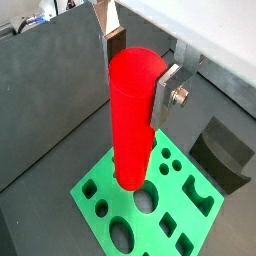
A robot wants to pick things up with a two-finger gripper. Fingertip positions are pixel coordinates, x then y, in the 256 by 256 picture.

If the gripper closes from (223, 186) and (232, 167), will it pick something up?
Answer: Yes

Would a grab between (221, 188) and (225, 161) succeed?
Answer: Yes

